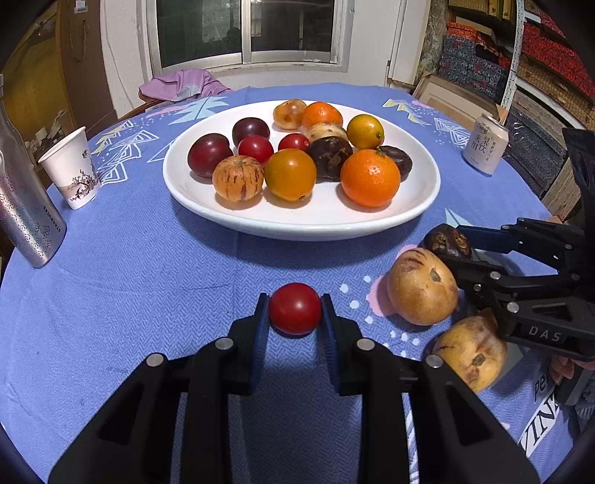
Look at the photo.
Q: So how far away from us is the white plate @ (x=416, y=209) in this picture, in centimeters? Round it. Answer in JSON.
A: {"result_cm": 13}
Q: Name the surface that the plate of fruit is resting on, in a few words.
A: A table with a blue patterned tablecloth
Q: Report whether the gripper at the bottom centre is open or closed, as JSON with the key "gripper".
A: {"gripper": "open"}
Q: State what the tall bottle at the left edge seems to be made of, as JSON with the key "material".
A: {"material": "metal"}
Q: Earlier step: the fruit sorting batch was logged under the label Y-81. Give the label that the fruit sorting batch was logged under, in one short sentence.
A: The batch was logged under the label Y-81.
